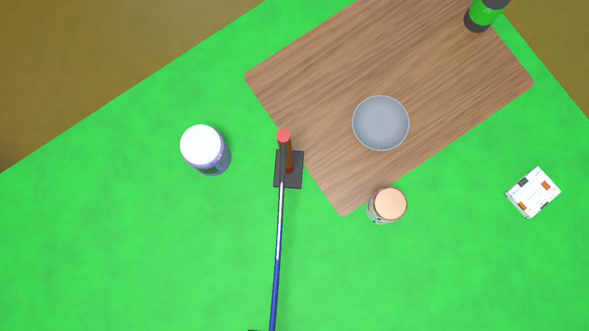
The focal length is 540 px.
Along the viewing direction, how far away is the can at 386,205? about 40.0 inches
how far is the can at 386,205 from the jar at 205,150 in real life about 14.0 inches
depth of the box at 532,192 about 43.8 inches
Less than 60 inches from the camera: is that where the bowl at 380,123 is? yes
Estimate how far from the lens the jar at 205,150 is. about 40.1 inches
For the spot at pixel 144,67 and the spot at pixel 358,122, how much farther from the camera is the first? about 36.5 inches
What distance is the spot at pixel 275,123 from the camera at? about 46.1 inches
